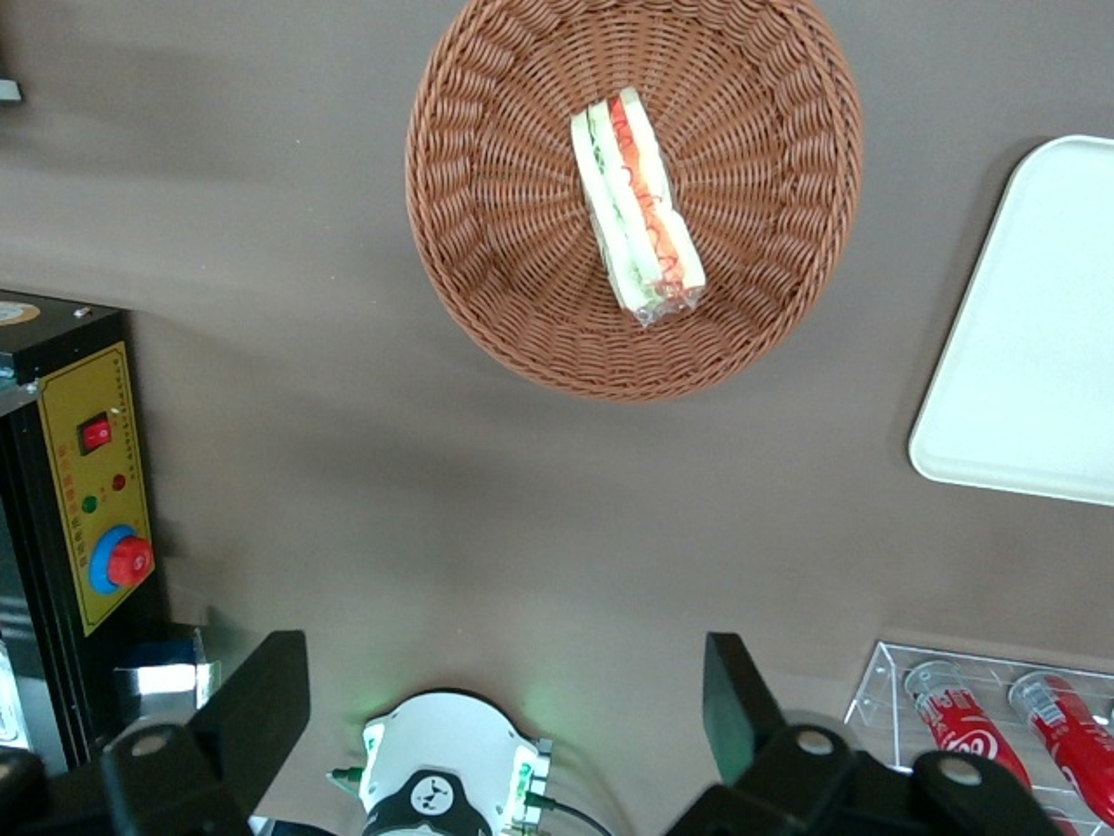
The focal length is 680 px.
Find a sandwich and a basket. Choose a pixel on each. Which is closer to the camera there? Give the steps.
Sandwich: pixel (637, 204), depth ≈ 40.4 cm
Basket: pixel (472, 227), depth ≈ 49.0 cm
Comparison: 40.4 < 49.0
Closer to the camera: sandwich
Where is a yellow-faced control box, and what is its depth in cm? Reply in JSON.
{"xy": [79, 504], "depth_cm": 52.2}
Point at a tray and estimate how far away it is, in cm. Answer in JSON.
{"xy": [1045, 349], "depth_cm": 51.5}
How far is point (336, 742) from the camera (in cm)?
75.1
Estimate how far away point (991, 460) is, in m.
0.556
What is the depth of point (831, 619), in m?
0.636
